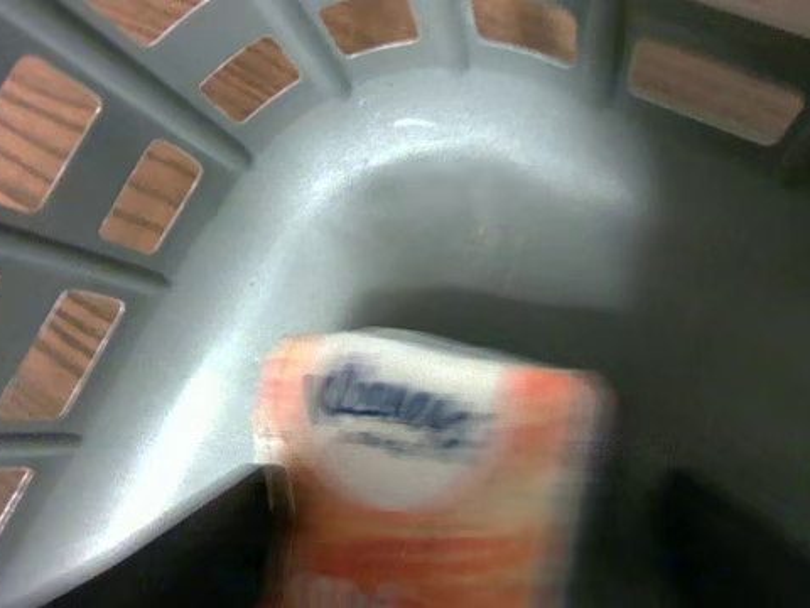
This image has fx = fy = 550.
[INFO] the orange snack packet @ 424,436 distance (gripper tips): 0.023 m
